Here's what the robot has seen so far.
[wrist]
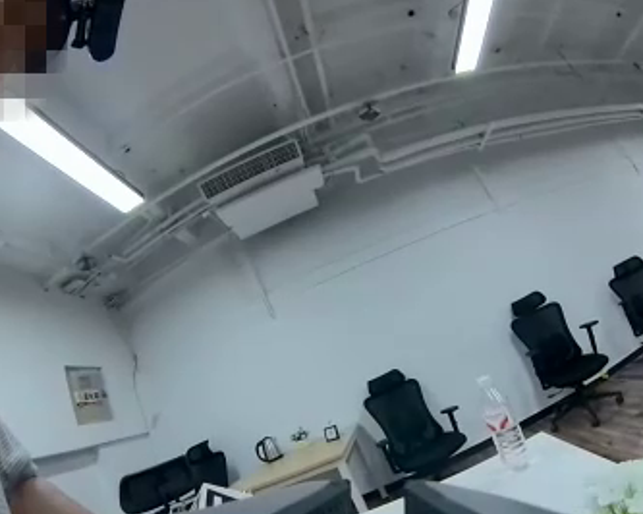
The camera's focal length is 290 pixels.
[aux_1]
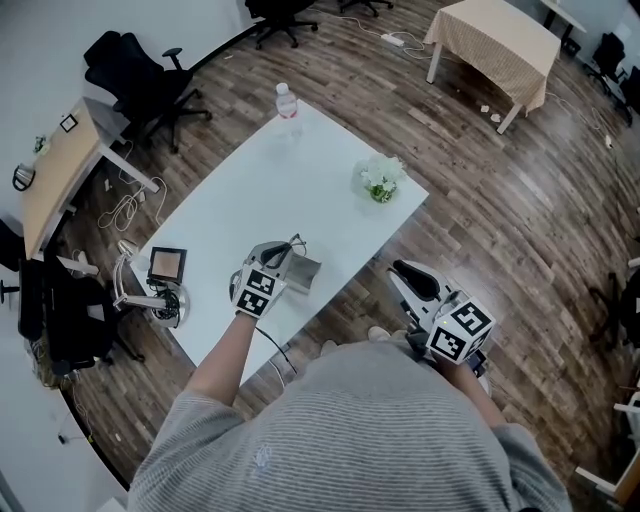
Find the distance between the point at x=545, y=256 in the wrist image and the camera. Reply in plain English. The camera sees the point at x=545, y=256 in the wrist image at a depth of 2.58 metres.
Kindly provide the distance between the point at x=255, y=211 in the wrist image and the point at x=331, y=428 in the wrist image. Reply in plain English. The distance separating the point at x=255, y=211 in the wrist image and the point at x=331, y=428 in the wrist image is roughly 2.00 metres.
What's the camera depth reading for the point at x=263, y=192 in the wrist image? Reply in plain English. Looking through the camera, the point at x=263, y=192 in the wrist image is about 2.61 metres away.
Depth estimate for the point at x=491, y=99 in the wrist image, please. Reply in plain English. The point at x=491, y=99 in the wrist image has a depth from the camera of 3.08 metres.
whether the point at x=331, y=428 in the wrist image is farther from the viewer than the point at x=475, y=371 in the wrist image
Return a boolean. false
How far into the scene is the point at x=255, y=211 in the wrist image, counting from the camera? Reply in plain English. Along the camera's viewing axis, the point at x=255, y=211 in the wrist image is 2.80 metres out.
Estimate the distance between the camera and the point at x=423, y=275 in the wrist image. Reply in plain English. The photo places the point at x=423, y=275 in the wrist image at a depth of 2.74 metres.
